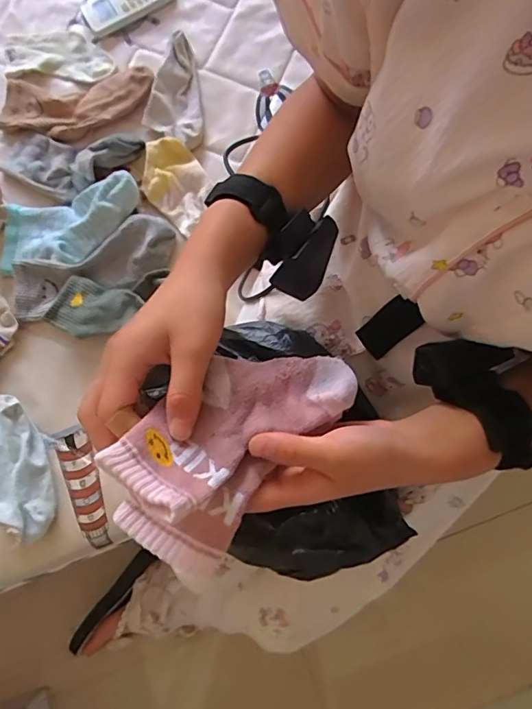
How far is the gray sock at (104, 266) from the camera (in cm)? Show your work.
Edges: (14, 300), (177, 236)
True span ≈ 21.5 cm
Apparent span = √((177 − 14)² + (300 − 236)²) = 175 px
Focal length ≈ 490 px
Depth = focal length × true span ÷ apparent span = 490 × 21.5 ÷ 175 = 60.2 cm
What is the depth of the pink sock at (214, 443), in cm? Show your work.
Edges: (147, 515), (337, 357)
True span ≈ 15.3 cm
Apparent span = √((337 − 147)² + (515 − 357)²) = 247 px
Depth = focal length × true span ÷ apparent span = 490 × 15.3 ÷ 247 = 30.4 cm
